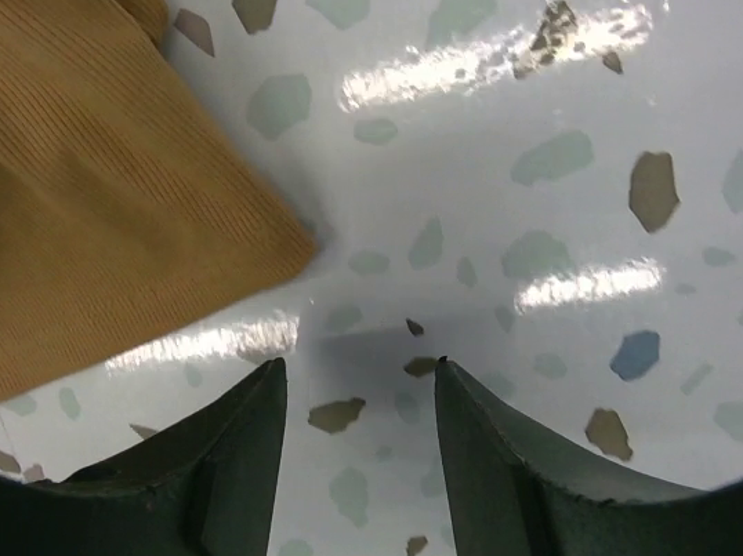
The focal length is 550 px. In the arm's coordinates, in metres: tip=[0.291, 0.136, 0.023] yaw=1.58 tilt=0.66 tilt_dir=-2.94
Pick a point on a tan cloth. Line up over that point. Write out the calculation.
Tan cloth: pixel (87, 214)
Going straight down, the gripper lands at: (366, 358)
Gap right in the picture ≈ -0.077 m
Gap up in the picture ≈ 0.043 m
Picture right, in the arm's axes = (cos(yaw), sin(yaw)) = (cos(1.58), sin(1.58)) = (-0.009, 1.000)
Picture up, in the arm's axes = (-sin(yaw), cos(yaw)) = (-1.000, -0.009)
Move = gap right · picture right + gap up · picture up = -0.077 · (-0.009, 1.000) + 0.043 · (-1.000, -0.009) = (-0.042, -0.077) m
Goal = tip + move = (0.291, 0.136) + (-0.042, -0.077) = (0.249, 0.059) m
Length of the move = √((-0.042)² + (-0.077)²) = 0.088 m
Already lined up (within 0.02 m)? 0.088 ≥ 0.02, so no
